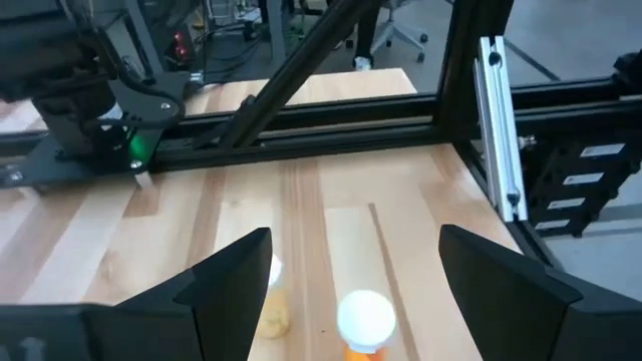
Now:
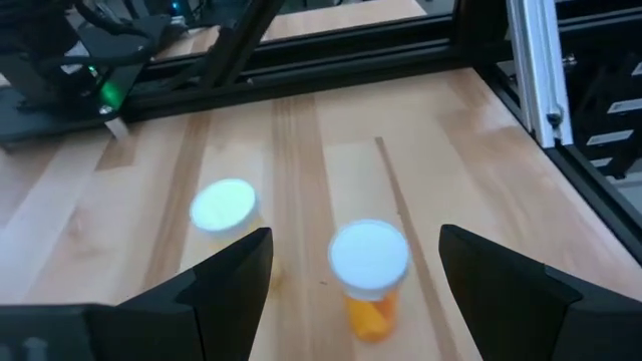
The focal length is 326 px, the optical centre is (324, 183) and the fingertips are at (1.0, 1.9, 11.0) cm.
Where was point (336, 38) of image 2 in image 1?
[337, 109]
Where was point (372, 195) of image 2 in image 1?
[365, 256]
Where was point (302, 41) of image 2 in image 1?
[308, 110]
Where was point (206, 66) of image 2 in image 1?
[226, 132]
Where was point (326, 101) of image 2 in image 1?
[327, 165]
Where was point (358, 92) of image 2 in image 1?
[355, 159]
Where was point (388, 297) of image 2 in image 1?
[380, 351]
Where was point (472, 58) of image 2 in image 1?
[451, 135]
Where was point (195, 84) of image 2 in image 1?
[215, 145]
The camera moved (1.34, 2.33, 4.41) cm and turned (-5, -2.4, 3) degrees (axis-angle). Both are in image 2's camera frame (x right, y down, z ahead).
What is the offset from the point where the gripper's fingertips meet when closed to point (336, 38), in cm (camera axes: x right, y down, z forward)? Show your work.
In image 1: (337, 109)
Lens distortion: small
Corrected for the turn = (337, 109) rotated by (5, 2.4, -3) degrees = (346, 77)
Shift in y = 77 - 38 = 39 px
Pixels from centre = 77 - 183 = -106 px
Depth = (focal length * move down - pixels from centre * move ahead) / shift = (326 * 2.33 - (-106) * 4.41) / 39 = (759.58 - (-467.46)) / 39 = 1227.04 / 39 = 31.5 cm
Right of the camera = (x - centre x) * depth / focal length = (336 - 324) * 31.5 / 326 = 1.2 cm
Down from the camera = (y - centre y) * depth / focal length = (38 - 183) * 31.5 / 326 = -14.0 cm
From the fingertips = (right, down, depth) - fingertips = (1.2, -14.0, 31.5) - (1.0, 1.9, 11.0) = (0.2, -15.9, 20.5) cm
Between the fingers? no
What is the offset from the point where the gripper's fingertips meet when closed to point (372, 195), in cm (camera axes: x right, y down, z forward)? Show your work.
In image 1: (365, 256)
Lens distortion: small
Corrected for the turn = (365, 256) rotated by (5, 2.4, -3) degrees = (381, 224)
Shift in y = 224 - 195 = 29 px
Pixels from centre = 224 - 183 = 41 px
Depth = (focal length * move down - pixels from centre * move ahead) / shift = (326 * 2.33 - 41 * 4.41) / 29 = (759.58 - 180.81) / 29 = 578.77 / 29 = 20.0 cm
Right of the camera = (x - centre x) * depth / focal length = (372 - 324) * 20.0 / 326 = 2.9 cm
Down from the camera = (y - centre y) * depth / focal length = (195 - 183) * 20.0 / 326 = 0.7 cm
From the fingertips = (right, down, depth) - fingertips = (2.9, 0.7, 20.0) - (1.0, 1.9, 11.0) = (1.9, -1.2, 9.0) cm
Between the fingers? no
